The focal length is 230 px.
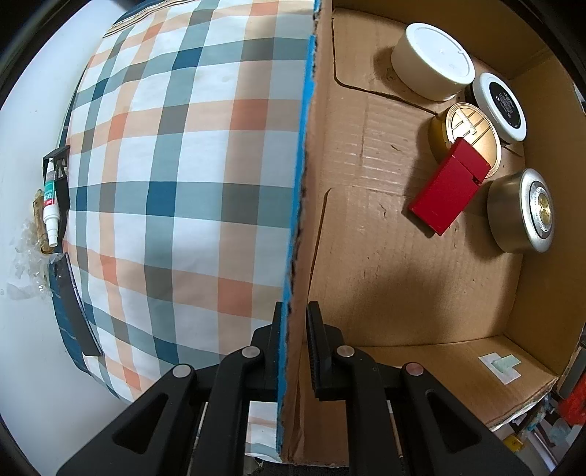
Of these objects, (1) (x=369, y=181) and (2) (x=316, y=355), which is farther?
(1) (x=369, y=181)

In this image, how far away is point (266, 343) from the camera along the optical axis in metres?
0.085

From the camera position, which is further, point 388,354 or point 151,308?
point 151,308

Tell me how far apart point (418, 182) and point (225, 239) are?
0.516 feet

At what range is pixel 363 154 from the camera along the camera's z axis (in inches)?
5.93

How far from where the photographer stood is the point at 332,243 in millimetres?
157

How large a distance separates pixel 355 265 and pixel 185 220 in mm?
138

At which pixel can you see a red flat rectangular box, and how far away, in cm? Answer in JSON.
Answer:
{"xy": [449, 190], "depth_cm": 12.7}

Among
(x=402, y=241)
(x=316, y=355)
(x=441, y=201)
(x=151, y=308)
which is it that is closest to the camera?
(x=316, y=355)

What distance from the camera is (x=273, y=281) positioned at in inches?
6.77

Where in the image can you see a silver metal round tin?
(520, 211)

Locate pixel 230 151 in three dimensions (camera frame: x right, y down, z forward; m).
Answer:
(-0.050, -0.076, 0.160)

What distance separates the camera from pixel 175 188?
165 mm

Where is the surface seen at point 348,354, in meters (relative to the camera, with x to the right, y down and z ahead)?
(0.020, 0.039, 0.075)

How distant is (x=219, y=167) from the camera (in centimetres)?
16.2

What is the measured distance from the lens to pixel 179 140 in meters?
0.159

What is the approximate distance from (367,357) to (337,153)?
0.439 feet

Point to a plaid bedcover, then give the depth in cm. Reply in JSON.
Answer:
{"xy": [176, 190], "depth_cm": 16.5}

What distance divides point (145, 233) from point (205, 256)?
0.066 meters

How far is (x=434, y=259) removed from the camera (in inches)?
6.11
